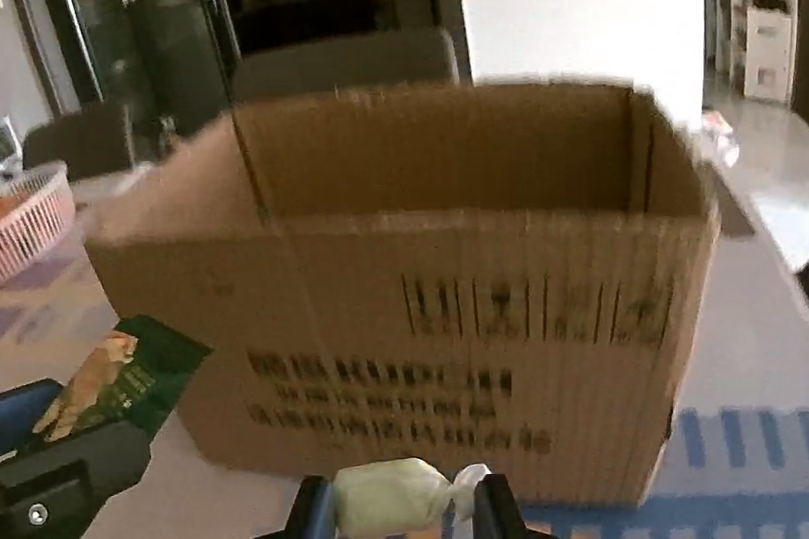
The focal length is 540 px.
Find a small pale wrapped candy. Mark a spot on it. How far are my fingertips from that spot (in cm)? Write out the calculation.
Where the fingertips would meet: pixel (408, 494), depth ~ 12.9 cm
Small pale wrapped candy: pixel (397, 498), depth ~ 12.1 cm
Forward = object depth - fingertip depth = 12.1 - 12.9 = -0.8 cm
Right of the fingertips ~ -0.3 cm
Down from the fingertips ~ -0.1 cm
Distance = sqrt(forward**2 + right**2 + down**2) = sqrt((-0.8)**2 + (-0.3)**2 + (-0.1)**2) = 0.9 cm
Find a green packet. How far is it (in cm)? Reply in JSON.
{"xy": [124, 382], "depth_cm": 13.4}
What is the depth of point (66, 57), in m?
1.54
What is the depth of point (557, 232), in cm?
14.3
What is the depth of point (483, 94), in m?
0.26
